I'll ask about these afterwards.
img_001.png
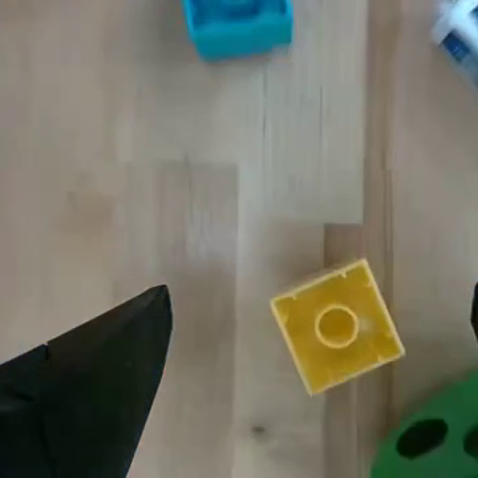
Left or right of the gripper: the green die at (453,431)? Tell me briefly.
Right.
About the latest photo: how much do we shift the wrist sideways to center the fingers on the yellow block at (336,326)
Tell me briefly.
I'd say 0.5 centimeters to the right.
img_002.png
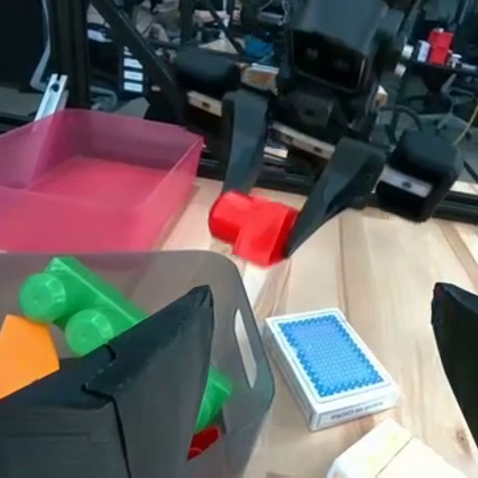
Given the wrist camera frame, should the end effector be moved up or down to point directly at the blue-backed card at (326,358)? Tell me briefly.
It has to go down to point at the blue-backed card at (326,358).
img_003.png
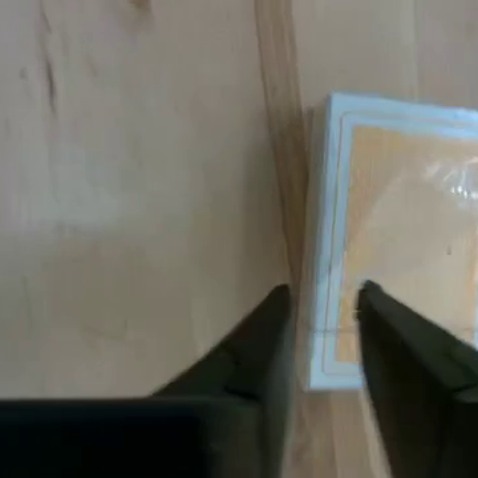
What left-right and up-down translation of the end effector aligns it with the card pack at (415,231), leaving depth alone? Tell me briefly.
The move is 2.9 centimeters to the right and 0.7 centimeters up.
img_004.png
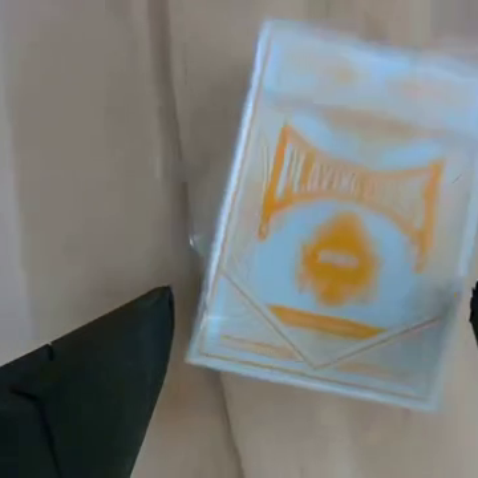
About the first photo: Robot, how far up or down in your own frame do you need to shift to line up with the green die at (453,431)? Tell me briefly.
6.2 centimeters down.
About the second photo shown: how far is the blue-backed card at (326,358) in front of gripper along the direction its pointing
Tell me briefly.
17.2 centimeters or so.
